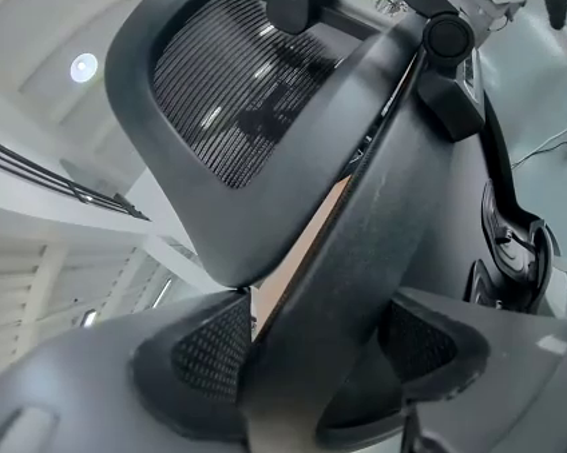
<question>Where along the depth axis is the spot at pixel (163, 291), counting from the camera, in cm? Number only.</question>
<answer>497.2</answer>
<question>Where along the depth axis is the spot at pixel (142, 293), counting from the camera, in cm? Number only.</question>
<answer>434.7</answer>
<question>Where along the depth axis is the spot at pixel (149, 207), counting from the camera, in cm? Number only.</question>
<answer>353.6</answer>
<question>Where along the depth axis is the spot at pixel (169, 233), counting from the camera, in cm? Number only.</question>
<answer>355.2</answer>
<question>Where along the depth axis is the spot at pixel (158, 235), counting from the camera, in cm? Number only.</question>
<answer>300.2</answer>
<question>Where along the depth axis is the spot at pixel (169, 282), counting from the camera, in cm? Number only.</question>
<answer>496.9</answer>
